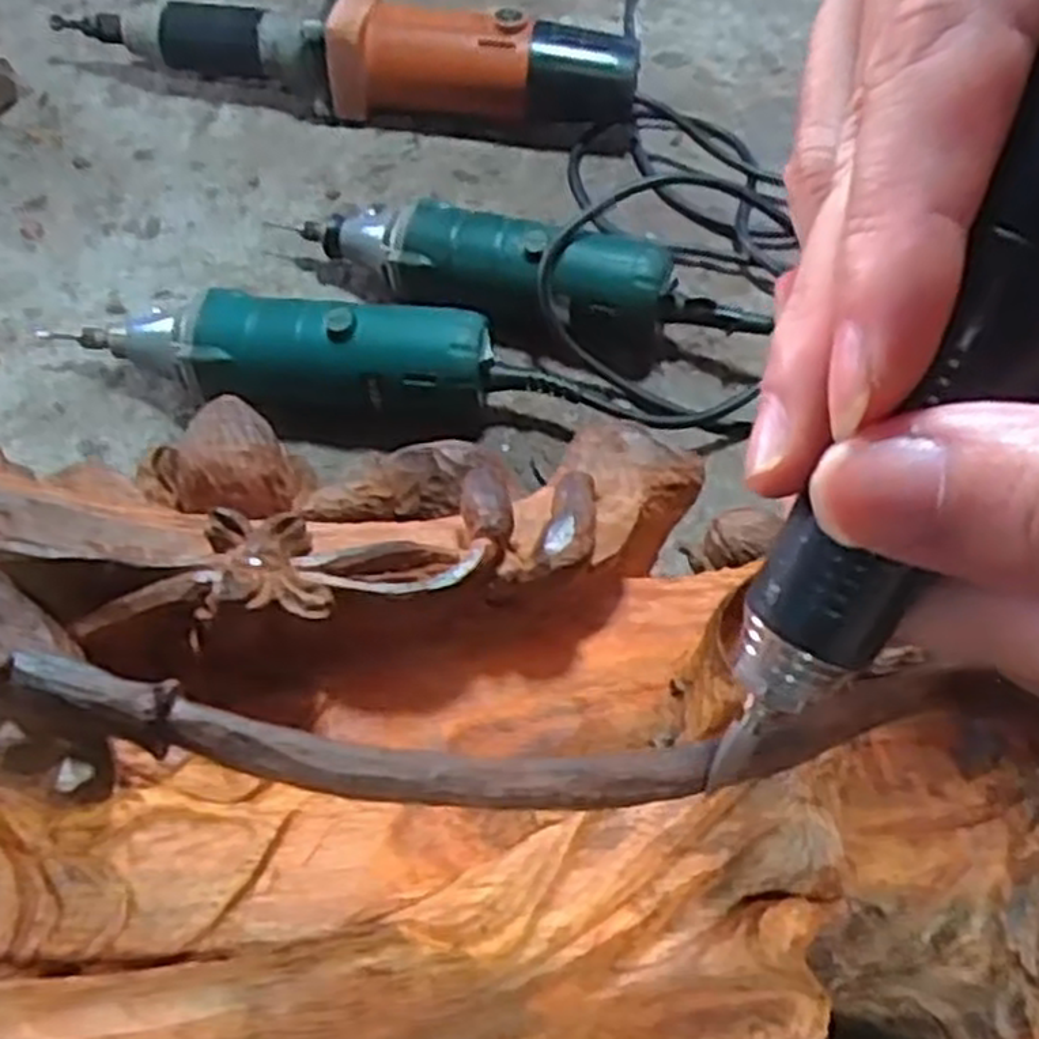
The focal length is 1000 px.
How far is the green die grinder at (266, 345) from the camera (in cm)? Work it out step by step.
Endpoints: (37, 333), (484, 370)
True size ≈ 22.6 cm
Size in pixels = √((484 − 37)² + (370 − 333)²) = 449 px
Distance = focal length × true size ÷ size in pixels = 1000 × 22.6 ÷ 449 = 50.3 cm
